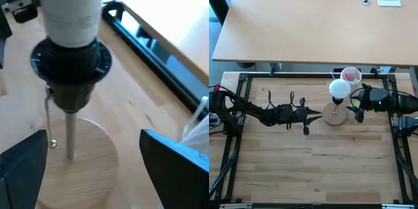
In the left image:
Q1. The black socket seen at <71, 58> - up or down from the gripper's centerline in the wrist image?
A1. up

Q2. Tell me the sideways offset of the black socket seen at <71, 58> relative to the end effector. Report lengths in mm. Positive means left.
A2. 14

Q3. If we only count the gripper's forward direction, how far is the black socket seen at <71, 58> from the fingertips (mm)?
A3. 19

